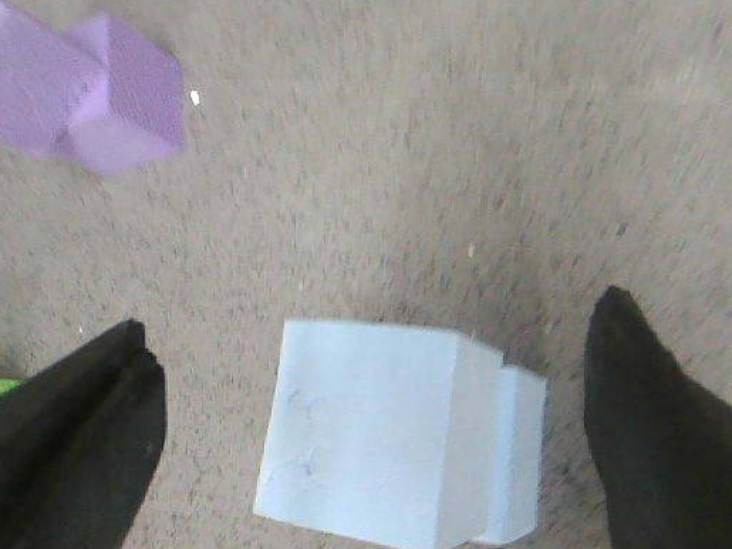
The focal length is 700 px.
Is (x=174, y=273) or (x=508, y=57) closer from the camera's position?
(x=508, y=57)

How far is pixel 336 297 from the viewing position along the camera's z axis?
355 mm

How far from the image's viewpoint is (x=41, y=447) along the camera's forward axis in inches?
3.10

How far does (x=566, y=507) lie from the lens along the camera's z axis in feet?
0.953

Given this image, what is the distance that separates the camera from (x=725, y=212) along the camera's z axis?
0.287 metres

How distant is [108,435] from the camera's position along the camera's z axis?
9.1cm

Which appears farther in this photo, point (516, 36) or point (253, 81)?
point (253, 81)

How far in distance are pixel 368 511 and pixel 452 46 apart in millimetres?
246

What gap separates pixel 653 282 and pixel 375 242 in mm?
132

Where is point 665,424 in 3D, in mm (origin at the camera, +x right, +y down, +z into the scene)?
(37, 18, 87)

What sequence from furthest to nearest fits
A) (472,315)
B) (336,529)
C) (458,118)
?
(458,118) > (472,315) > (336,529)

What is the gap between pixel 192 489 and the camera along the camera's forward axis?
14.40 inches

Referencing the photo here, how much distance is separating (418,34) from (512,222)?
4.73 inches

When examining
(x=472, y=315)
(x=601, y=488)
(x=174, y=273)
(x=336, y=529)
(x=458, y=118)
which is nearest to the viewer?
(x=336, y=529)

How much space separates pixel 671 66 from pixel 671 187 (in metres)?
0.058

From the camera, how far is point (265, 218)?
384 millimetres

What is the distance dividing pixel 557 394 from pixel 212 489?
17.8 cm

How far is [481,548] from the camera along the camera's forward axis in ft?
0.987

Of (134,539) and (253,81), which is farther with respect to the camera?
(253,81)

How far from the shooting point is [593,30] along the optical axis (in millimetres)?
327

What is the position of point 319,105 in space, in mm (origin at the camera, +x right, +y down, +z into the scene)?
(-26, -94, 385)

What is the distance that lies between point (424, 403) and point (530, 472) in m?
0.101

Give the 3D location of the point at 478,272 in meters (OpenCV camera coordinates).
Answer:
(0.053, -0.001, 0.327)
